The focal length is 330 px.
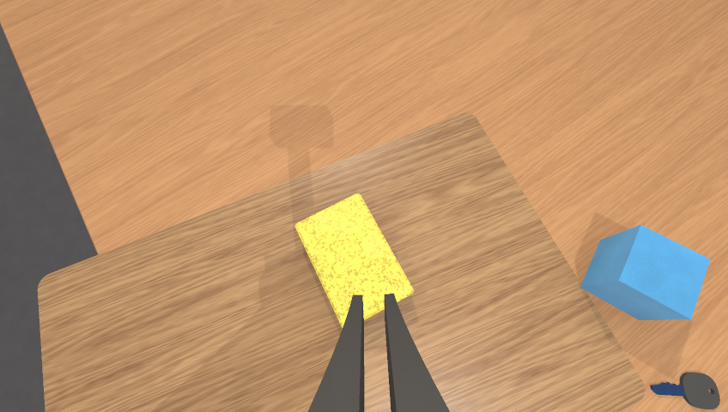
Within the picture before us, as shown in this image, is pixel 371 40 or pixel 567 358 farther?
pixel 371 40

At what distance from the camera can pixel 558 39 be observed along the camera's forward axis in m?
0.359

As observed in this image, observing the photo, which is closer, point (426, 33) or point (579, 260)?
point (579, 260)

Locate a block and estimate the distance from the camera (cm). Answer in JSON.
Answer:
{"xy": [646, 275], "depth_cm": 22.7}

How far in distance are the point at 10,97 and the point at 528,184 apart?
2009 millimetres

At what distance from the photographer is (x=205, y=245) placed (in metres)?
0.298

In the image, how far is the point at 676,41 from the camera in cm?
35.1

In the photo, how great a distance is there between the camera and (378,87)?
1.142 ft

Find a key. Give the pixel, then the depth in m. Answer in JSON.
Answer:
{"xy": [692, 390], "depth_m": 0.242}

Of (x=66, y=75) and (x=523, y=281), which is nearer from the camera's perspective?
(x=523, y=281)

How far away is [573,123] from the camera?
0.324 metres

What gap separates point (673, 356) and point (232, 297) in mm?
354

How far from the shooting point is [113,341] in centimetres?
27.4

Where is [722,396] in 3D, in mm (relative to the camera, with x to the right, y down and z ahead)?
(265, 140, 242)

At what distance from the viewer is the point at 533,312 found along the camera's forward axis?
0.267 meters

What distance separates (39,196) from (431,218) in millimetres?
1564

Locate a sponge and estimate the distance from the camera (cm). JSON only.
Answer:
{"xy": [352, 257], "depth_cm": 26.3}

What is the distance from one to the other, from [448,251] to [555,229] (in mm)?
97

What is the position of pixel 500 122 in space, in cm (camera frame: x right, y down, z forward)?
(13.7, -8.4, 32.7)

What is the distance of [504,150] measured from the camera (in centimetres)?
31.7
